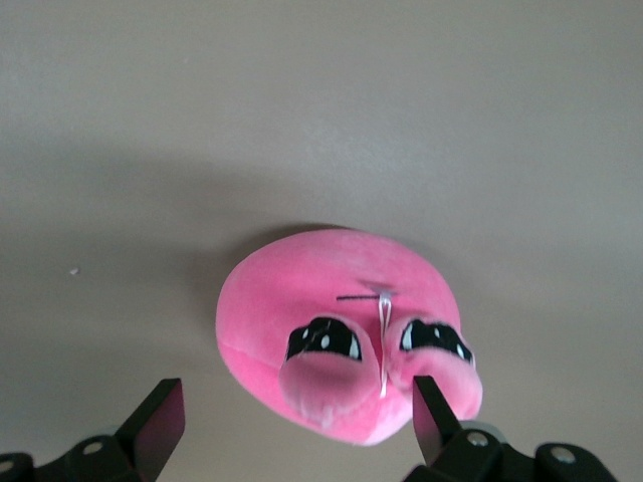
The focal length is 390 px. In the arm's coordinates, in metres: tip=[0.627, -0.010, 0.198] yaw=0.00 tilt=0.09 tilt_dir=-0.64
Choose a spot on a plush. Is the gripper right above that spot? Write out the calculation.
Plush: pixel (334, 315)
Spot straight below the gripper: (297, 353)
Offset right in the picture ≈ 0.021 m
Offset up in the picture ≈ 0.010 m
Picture right, in the arm's axes = (cos(yaw), sin(yaw)) = (cos(0.00), sin(0.00)) = (1.000, 0.000)
Picture up, in the arm's axes = (-sin(yaw), cos(yaw)) = (0.000, 1.000)
Move = offset right × picture right + offset up × picture up = 0.021 × (1.000, 0.000) + 0.010 × (0.000, 1.000) = (0.021, 0.010) m
Goal = tip + move = (0.627, -0.010) + (0.021, 0.010) = (0.648, 0.000) m
Distance to move = √(0.021² + 0.010²) = 0.023 m
Lined up (within 0.02 m)? 0.023 ≥ 0.02, so no
